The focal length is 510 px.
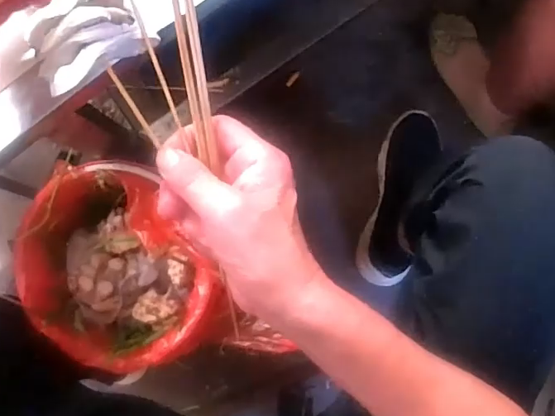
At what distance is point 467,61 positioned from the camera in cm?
77.2

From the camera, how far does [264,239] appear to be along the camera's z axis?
27.6 centimetres

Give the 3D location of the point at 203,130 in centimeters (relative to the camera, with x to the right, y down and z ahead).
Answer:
(-4.3, -4.6, 29.6)

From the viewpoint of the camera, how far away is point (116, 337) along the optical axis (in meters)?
0.582

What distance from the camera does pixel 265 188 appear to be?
0.290 m

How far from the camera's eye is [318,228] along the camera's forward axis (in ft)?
2.617

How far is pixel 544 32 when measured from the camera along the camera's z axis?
1.569 feet

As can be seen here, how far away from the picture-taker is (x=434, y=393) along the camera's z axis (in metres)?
0.290

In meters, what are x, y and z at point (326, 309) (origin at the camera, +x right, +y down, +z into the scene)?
(0.029, 0.057, 0.283)

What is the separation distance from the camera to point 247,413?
766 mm

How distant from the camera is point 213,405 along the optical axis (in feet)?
2.546
